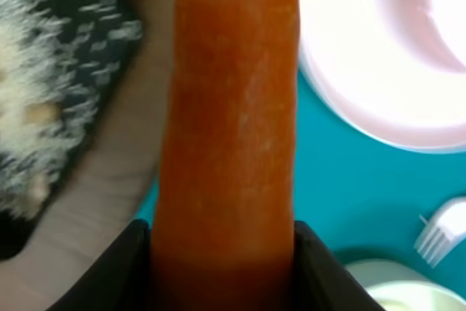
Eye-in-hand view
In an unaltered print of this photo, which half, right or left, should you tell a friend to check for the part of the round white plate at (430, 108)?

Right

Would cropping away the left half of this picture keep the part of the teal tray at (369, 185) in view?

Yes

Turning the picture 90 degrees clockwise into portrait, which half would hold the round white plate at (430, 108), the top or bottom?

Bottom

